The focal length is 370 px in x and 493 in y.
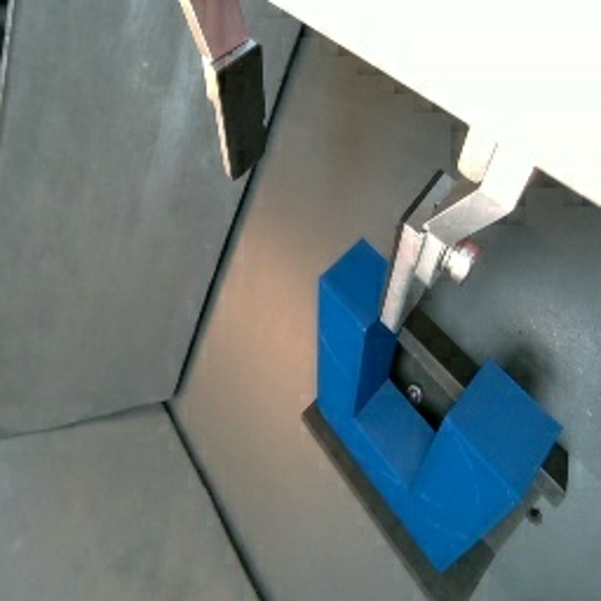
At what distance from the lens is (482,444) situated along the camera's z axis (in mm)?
129

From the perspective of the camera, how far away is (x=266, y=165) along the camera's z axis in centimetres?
31.6

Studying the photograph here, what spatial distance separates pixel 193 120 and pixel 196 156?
0.071 ft

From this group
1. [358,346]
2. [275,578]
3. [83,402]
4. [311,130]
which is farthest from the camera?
[83,402]

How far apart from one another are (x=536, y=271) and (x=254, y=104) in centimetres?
16.2

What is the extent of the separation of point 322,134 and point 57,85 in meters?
0.221

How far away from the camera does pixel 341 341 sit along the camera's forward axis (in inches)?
6.96

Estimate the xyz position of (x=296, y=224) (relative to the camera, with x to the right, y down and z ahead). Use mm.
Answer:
(3, -46, 296)

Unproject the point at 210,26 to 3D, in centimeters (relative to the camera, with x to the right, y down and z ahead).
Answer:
(-2.8, -6.9, 12.2)

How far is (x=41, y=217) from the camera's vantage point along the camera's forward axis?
13.09 inches

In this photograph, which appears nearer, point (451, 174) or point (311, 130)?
point (451, 174)

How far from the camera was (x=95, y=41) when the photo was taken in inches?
11.38

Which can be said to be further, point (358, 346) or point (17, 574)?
point (17, 574)

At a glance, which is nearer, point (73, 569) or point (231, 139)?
point (231, 139)

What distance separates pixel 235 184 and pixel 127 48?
115 mm

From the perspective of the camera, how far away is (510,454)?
0.127 m

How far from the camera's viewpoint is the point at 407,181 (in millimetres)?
240

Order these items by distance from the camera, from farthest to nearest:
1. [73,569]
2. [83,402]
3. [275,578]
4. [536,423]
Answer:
[83,402], [73,569], [275,578], [536,423]

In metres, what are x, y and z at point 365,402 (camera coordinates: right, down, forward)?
(0.040, 0.043, 0.205)

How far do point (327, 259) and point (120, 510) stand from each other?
10.89 inches

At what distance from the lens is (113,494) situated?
0.365 metres

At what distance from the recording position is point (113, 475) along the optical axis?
374mm

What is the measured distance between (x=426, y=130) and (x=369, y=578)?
0.232 metres
